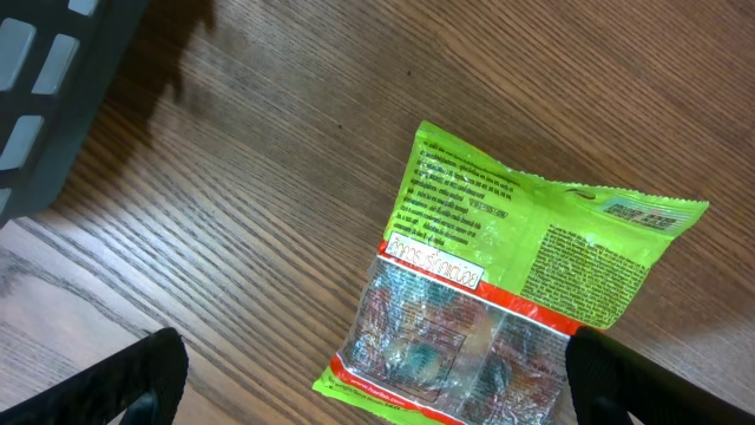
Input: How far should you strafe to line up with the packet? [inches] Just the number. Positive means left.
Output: -2.7
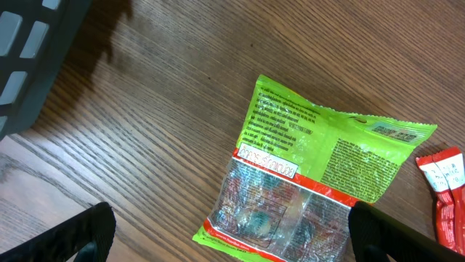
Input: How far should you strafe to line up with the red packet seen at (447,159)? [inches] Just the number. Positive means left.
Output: -7.4
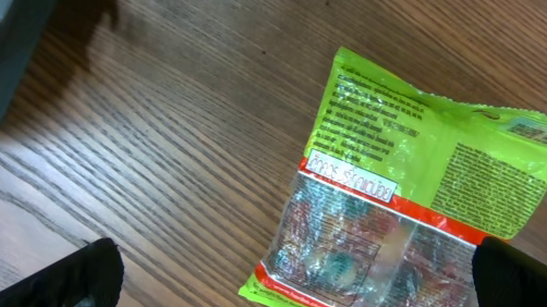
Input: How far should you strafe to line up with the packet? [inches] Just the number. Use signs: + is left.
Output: -2.7
